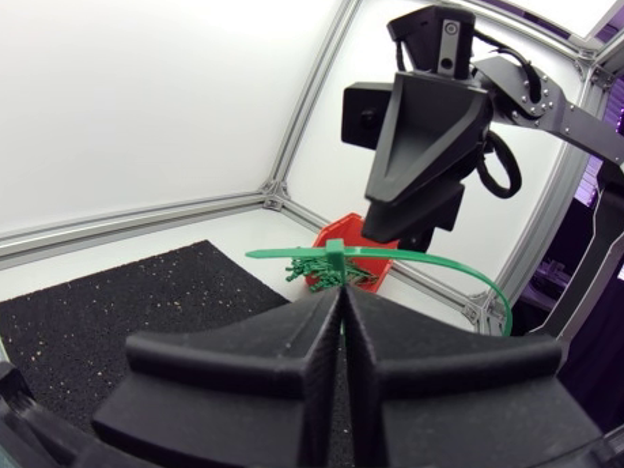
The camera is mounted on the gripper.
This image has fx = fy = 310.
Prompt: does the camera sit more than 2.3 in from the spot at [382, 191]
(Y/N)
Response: Y

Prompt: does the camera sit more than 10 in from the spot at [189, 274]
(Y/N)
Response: Y

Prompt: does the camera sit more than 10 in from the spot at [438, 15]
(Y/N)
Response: N

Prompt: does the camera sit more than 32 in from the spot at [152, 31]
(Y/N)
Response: N

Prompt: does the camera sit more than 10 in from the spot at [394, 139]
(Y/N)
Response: N

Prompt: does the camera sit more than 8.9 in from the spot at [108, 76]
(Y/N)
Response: Y

